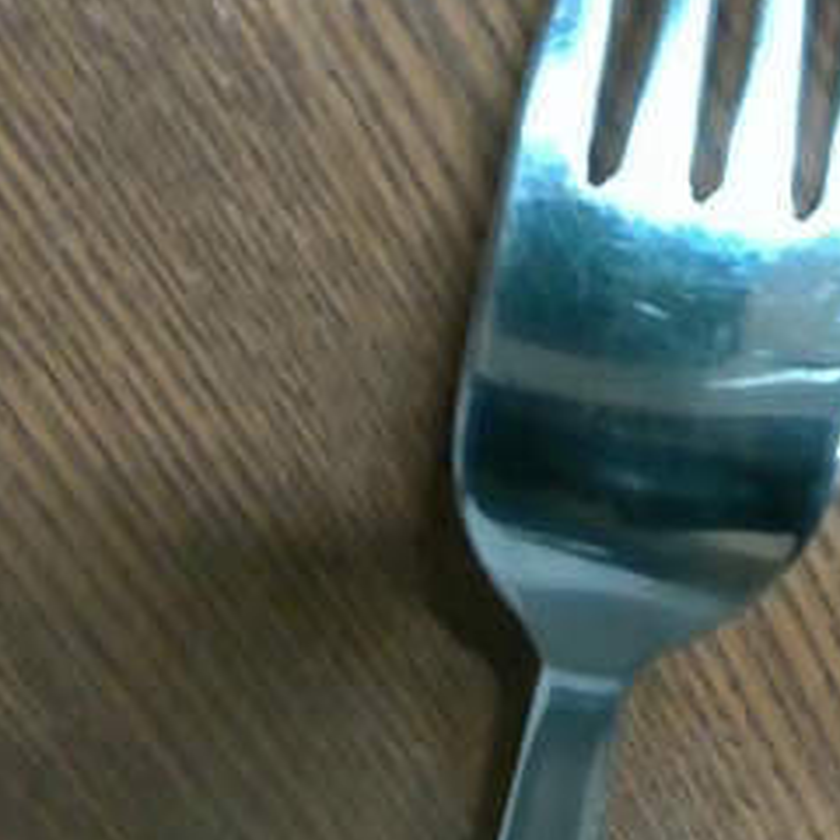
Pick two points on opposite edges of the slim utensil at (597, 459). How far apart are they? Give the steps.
Actual span ≈ 2.8 cm
Opposite edges: (455, 431), (822, 505)
Apparent span = √((822 − 455)² + (505 − 431)²) = 374 px
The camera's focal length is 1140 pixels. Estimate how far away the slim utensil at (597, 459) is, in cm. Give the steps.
Depth = focal length × actual span / apparent span = 1140 × 2.8 / 374 = 8.5 cm
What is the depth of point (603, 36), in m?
0.080
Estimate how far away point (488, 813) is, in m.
0.108
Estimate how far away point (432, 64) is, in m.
0.084
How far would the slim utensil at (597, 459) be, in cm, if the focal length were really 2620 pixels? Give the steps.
Depth = focal length × actual span / apparent span = 2620 × 2.8 / 374 = 19.6 cm
